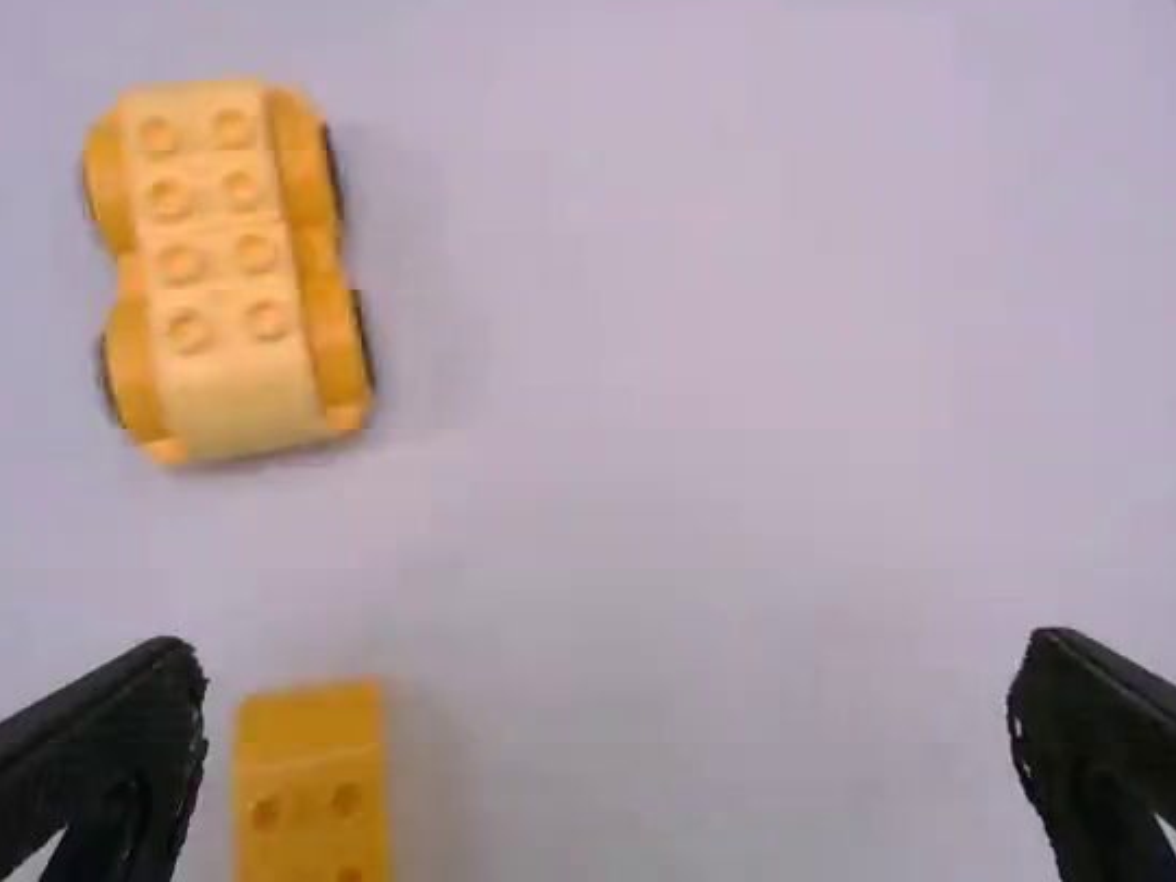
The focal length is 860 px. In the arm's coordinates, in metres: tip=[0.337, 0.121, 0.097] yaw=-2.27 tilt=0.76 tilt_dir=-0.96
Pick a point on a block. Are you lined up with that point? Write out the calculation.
Block: pixel (308, 756)
Spot straight below the gripper: (497, 644)
Gap right in the picture ~ -0.043 m
Gap up in the picture ~ -0.022 m
Picture right, in the arm's axes = (cos(yaw), sin(yaw)) = (cos(-2.27), sin(-2.27)) = (-0.644, -0.765)
Picture up, in the arm's axes = (-sin(yaw), cos(yaw)) = (0.765, -0.644)
Move = gap right * picture right + gap up * picture up = -0.043 * (-0.644, -0.765) + (-0.022) * (0.765, -0.644) = (0.011, 0.047) m
Target = tip + move = (0.337, 0.121) + (0.011, 0.047) = (0.348, 0.168) m
Length of the move = sqrt(0.011**2 + 0.047**2) = 0.048 m
Lined up (within 0.02 m)? 0.048 >= 0.02, so no
